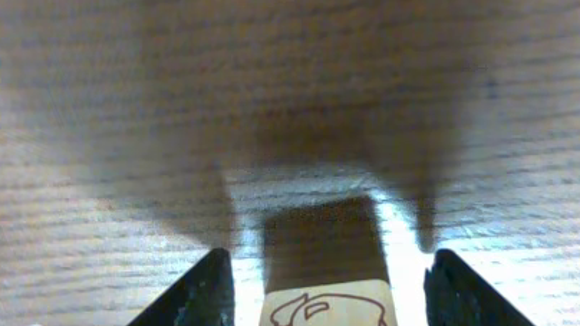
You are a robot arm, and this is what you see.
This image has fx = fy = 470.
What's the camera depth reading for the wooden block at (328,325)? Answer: Roughly 8 cm
